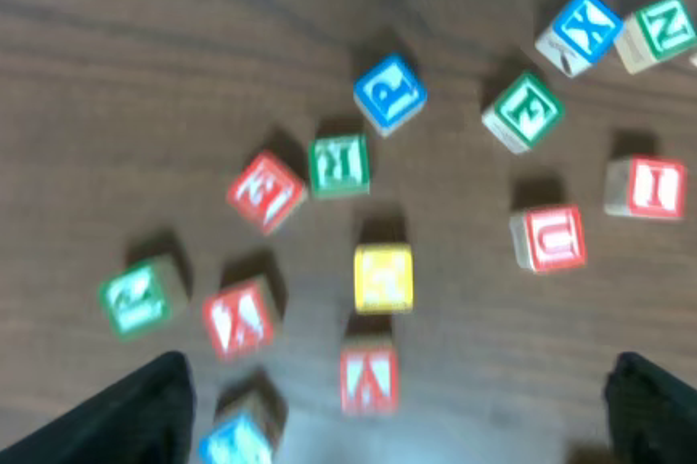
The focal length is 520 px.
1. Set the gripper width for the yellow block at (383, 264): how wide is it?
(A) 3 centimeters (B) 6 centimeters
(A)
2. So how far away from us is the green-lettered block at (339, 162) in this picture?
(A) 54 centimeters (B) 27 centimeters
(B)
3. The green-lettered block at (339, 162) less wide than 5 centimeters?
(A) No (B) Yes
(B)
